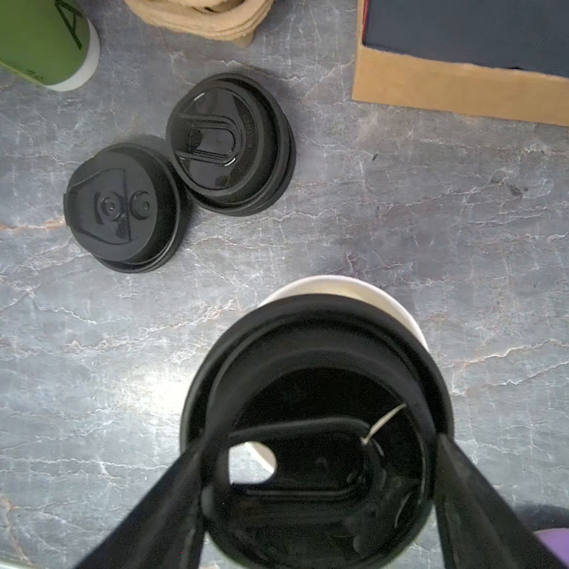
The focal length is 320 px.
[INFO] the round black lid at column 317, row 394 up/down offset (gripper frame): 1.8 centimeters up.
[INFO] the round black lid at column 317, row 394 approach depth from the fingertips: 0.5 centimeters.
